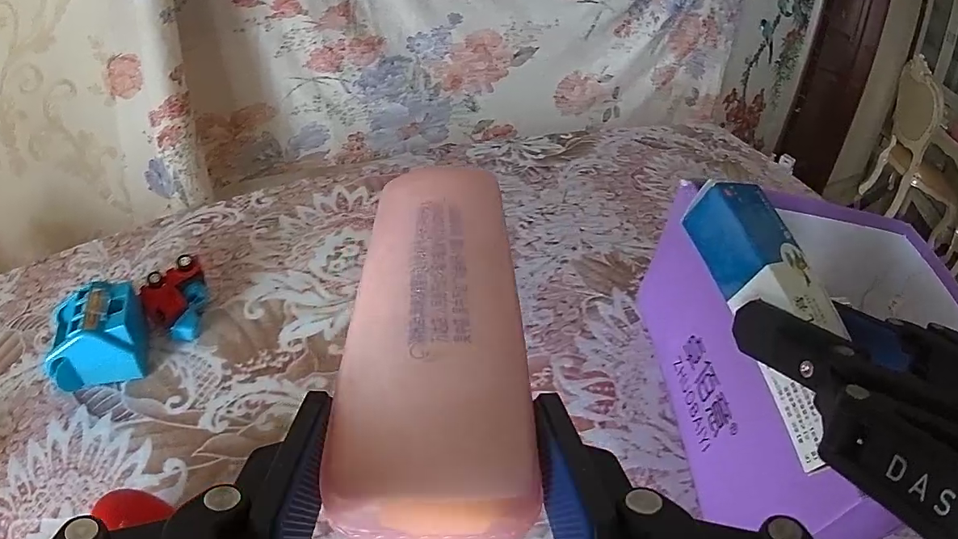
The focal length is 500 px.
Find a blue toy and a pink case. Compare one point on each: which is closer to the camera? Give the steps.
Blue toy: pixel (99, 343), depth ≈ 26.3 cm
Pink case: pixel (431, 444), depth ≈ 9.8 cm
Comparison: 9.8 < 26.3
Answer: pink case
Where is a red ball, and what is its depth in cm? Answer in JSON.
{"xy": [126, 507], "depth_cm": 19.0}
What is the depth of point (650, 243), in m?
0.44
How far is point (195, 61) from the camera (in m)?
0.54
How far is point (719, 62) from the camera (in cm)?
95.7
